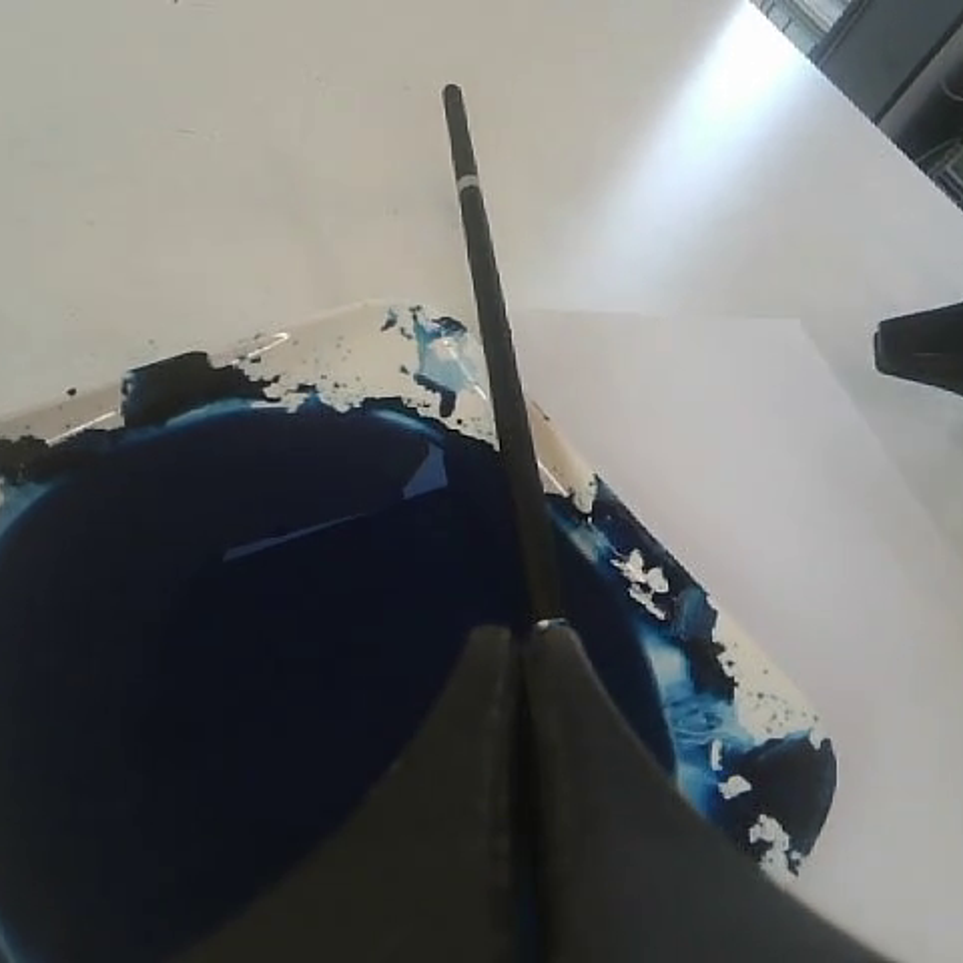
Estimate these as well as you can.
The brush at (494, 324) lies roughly 28 cm from the fingertips.
